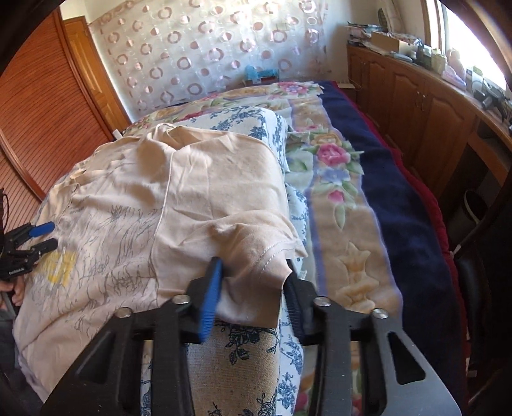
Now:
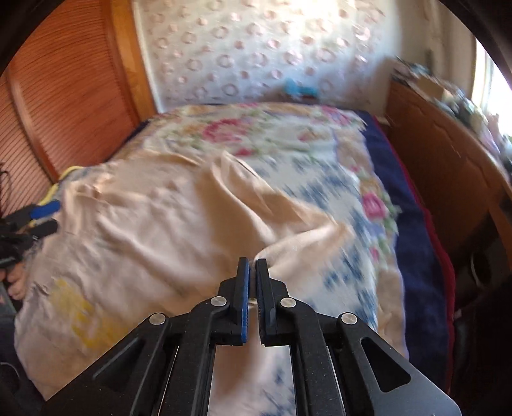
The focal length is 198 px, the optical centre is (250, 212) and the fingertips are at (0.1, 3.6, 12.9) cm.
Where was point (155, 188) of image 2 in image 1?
[110, 162]
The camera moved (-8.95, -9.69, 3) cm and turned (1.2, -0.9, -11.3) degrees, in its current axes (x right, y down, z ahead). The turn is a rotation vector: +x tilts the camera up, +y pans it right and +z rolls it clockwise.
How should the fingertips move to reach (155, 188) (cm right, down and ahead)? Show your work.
In image 1: (110, 162)
Lens distortion: too large to triangulate
Depth by eye ≈ 26.4 cm
Right of the camera ≈ -14.0 cm
Down from the camera ≈ -3.5 cm
Offset = (right, down, depth) - fingertips = (-14.0, -3.5, 26.4) - (0.1, 3.6, 12.9) = (-14.1, -7.1, 13.5) cm
Between the fingers? no
